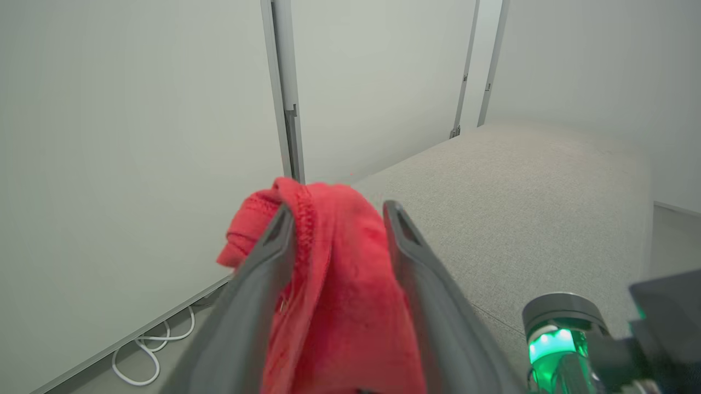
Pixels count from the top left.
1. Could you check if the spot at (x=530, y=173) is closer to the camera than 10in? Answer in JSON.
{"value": false}
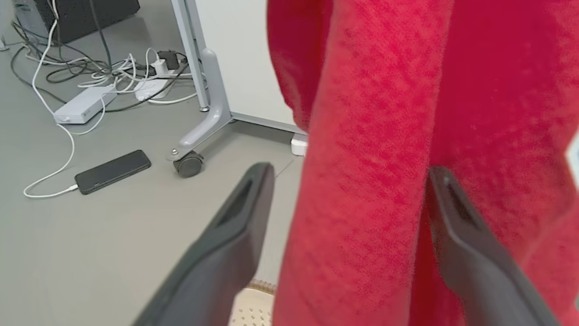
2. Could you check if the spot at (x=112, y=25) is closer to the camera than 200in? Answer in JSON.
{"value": true}
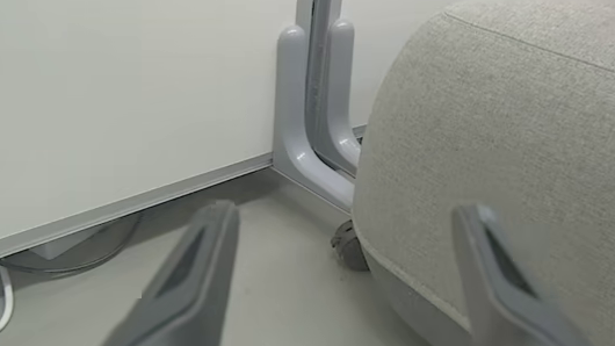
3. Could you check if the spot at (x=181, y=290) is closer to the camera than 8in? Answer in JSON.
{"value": true}
